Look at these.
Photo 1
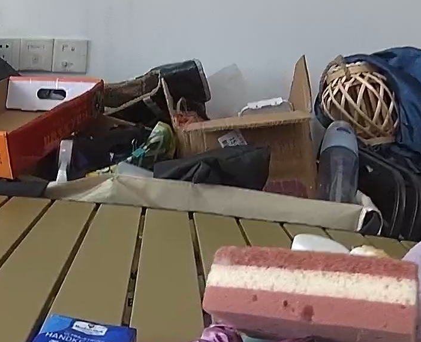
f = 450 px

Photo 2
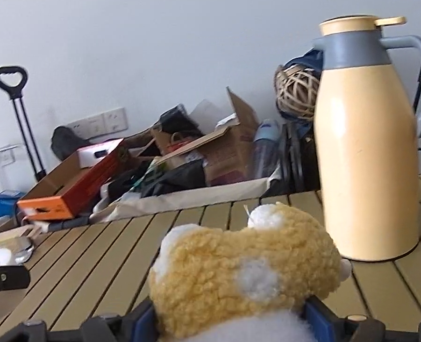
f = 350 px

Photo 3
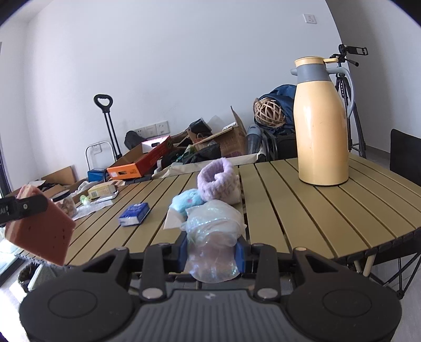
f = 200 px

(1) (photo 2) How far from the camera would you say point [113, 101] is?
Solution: I'd estimate 132 cm.
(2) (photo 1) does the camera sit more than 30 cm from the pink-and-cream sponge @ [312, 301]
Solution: no
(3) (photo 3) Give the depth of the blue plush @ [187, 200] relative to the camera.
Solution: About 42 cm.
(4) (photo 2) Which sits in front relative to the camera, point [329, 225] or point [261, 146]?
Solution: Closer: point [329, 225]
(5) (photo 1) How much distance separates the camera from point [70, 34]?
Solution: I'd estimate 105 cm.
